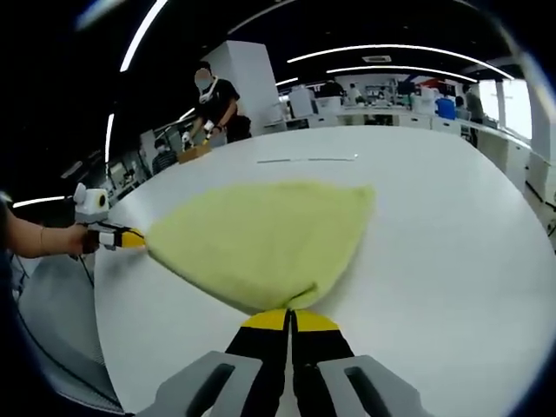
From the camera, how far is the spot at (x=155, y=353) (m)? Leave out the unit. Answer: 0.106
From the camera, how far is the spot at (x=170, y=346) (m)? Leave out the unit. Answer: 0.112
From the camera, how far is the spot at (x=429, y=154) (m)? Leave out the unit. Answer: 0.348
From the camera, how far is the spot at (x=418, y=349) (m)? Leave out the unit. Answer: 0.072
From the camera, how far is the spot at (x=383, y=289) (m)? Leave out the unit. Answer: 0.124
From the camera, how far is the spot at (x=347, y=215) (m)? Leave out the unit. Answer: 0.184
